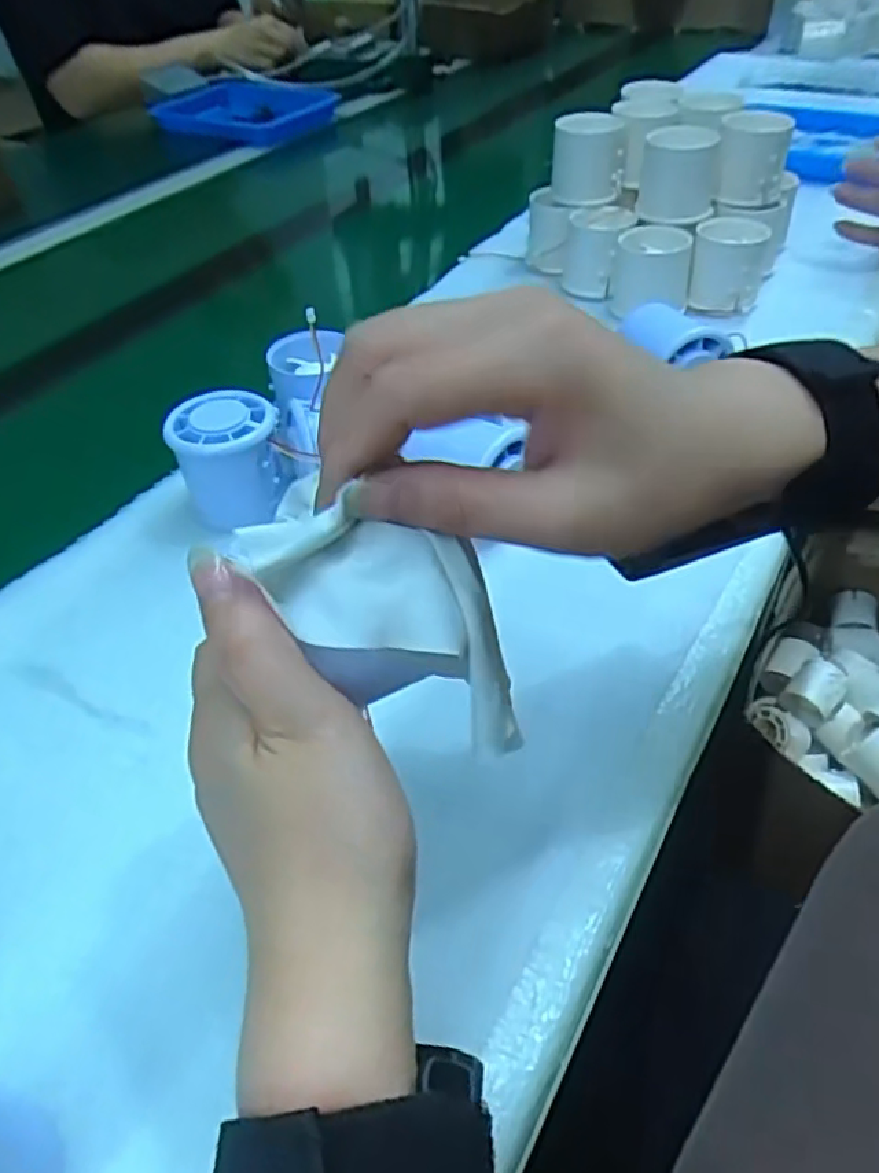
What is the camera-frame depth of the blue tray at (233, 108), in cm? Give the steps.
Opposite edges: (151, 106), (327, 124)
True span across the line of sight: about 23.8 cm
Apparent span = sqrt((327 - 151)^2 + (124 - 106)^2) = 177 px
Focal length: about 790 px
Distance = focal length * true span / apparent span = 790 * 23.8 / 177 = 106.2 cm
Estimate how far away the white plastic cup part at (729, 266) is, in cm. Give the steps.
Opposite edges: (729, 216), (729, 316)
True span across the line of sight: about 7.4 cm
Apparent span = 316 - 216 = 100 px
Distance = focal length * true span / apparent span = 790 * 7.4 / 100 = 58.5 cm
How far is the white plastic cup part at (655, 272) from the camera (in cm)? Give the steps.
Opposite edges: (686, 230), (617, 319)
True span across the line of sight: about 8.3 cm
Apparent span = sqrt((686 - 617)^2 + (319 - 230)^2) = 113 px
Distance = focal length * true span / apparent span = 790 * 8.3 / 113 = 58.0 cm
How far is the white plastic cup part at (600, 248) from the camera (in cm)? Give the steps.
Opposite edges: (612, 206), (574, 299)
True span across the line of sight: about 7.8 cm
Apparent span = sqrt((612 - 574)^2 + (299 - 206)^2) = 100 px
Distance = focal length * true span / apparent span = 790 * 7.8 / 100 = 61.6 cm
